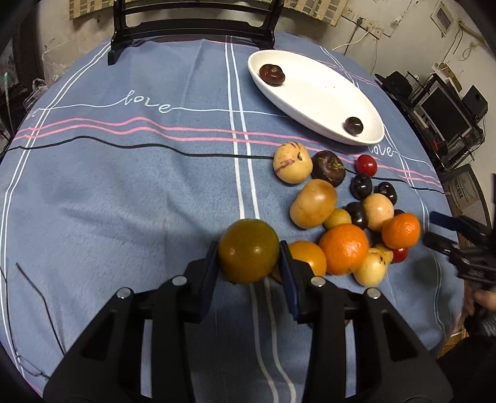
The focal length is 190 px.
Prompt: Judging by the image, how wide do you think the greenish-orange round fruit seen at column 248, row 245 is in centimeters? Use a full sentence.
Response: The physical width of the greenish-orange round fruit seen at column 248, row 245 comes out to 3.5 cm.

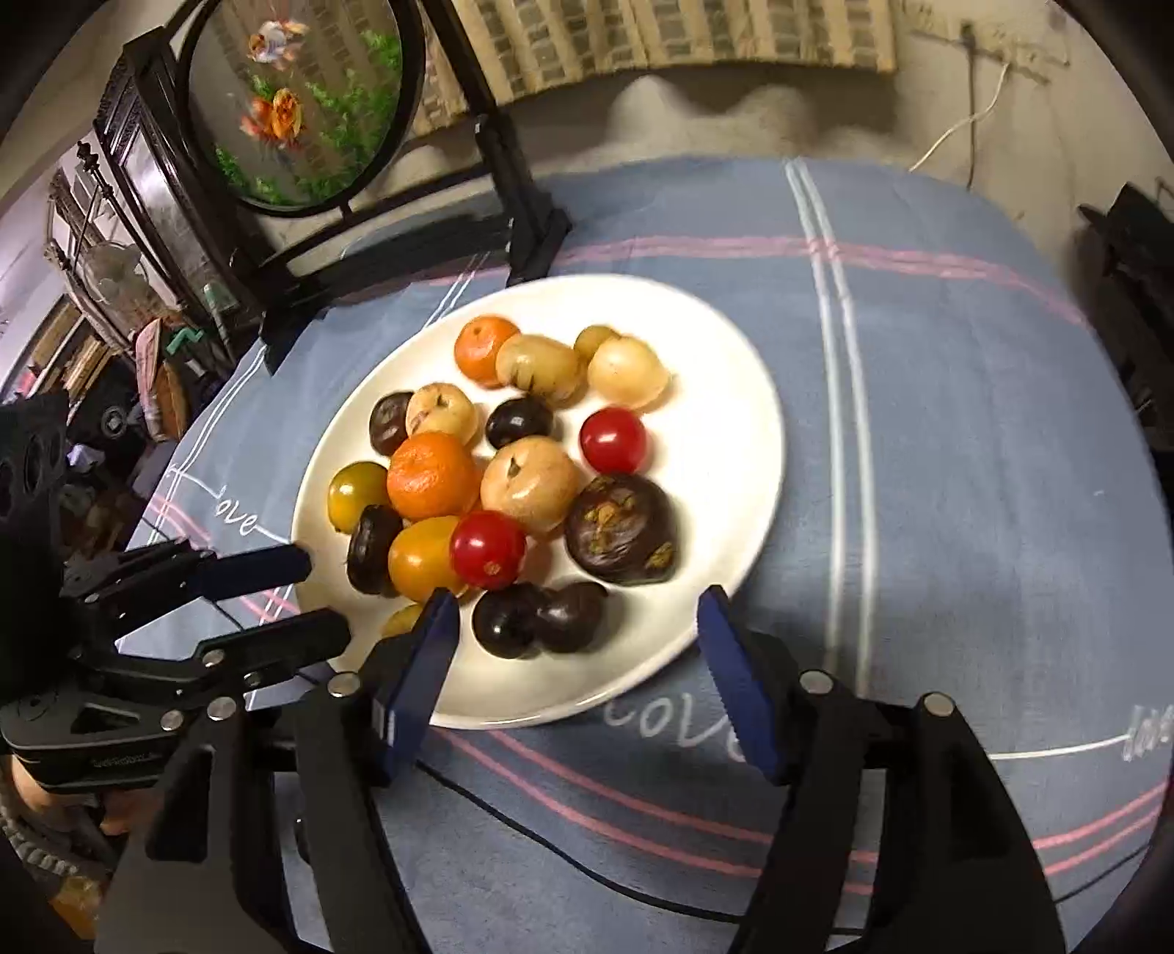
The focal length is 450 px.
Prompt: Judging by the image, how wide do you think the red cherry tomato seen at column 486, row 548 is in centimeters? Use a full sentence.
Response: The physical width of the red cherry tomato seen at column 486, row 548 comes out to 2.8 cm.

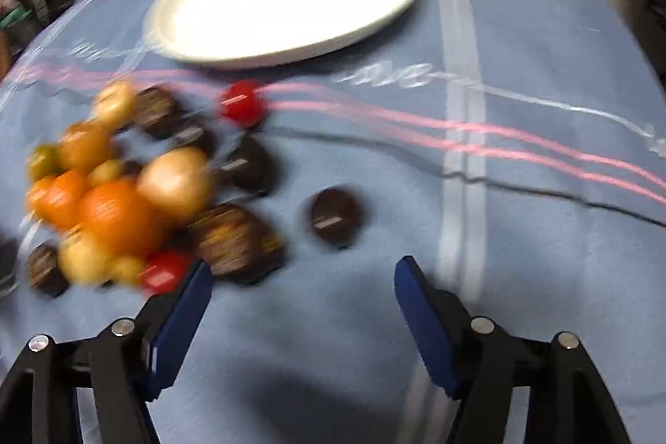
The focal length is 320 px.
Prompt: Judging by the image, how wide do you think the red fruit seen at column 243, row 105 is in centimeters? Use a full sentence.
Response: The physical width of the red fruit seen at column 243, row 105 comes out to 2.7 cm.

